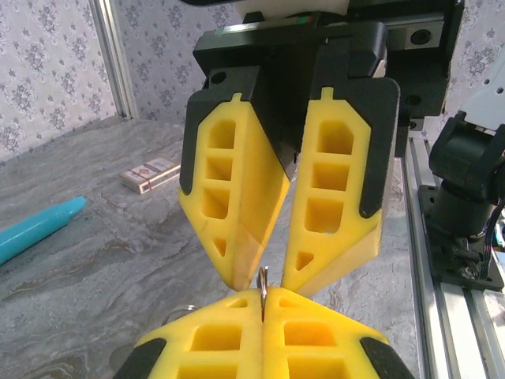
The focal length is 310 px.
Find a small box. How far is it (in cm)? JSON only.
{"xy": [143, 178], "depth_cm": 49.7}
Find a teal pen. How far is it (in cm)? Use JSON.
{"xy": [24, 234], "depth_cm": 37.6}
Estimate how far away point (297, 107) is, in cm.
13.3
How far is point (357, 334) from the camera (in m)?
0.064
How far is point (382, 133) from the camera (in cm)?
8.7
